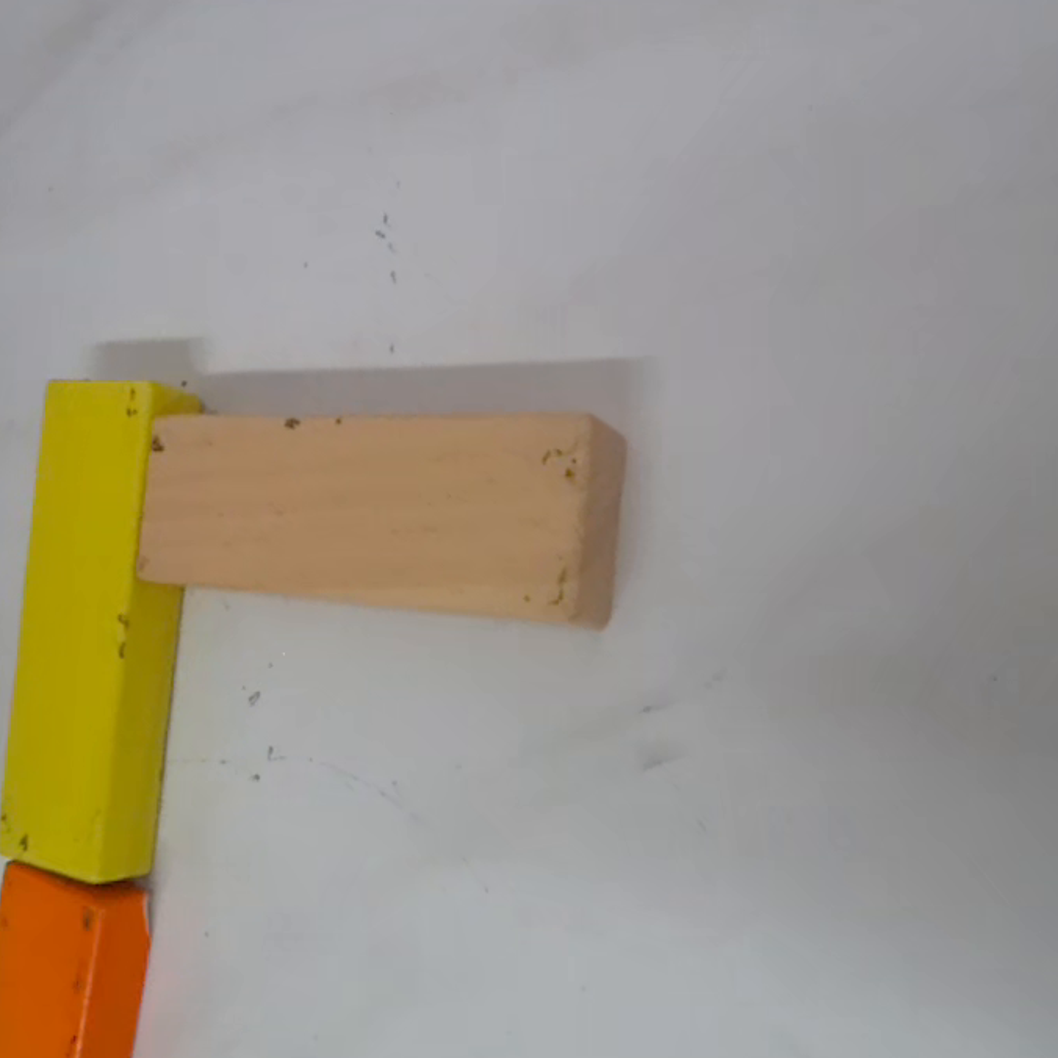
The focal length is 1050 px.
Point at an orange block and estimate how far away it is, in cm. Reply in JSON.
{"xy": [74, 938], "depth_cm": 19.7}
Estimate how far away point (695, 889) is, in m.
0.158
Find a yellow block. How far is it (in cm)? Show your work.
Location: (74, 814)
Endpoints: (23, 623), (175, 639)
Size in the image = sqrt((175 - 23)**2 + (639 - 623)**2) = 153 px
True size ~ 3.0 cm
Depth = focal length * true size / size in the image = 1050 * 3.0 / 153 = 20.6 cm
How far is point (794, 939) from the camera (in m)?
0.151
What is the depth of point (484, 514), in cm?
16.1
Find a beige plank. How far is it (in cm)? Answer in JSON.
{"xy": [398, 514], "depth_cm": 16.8}
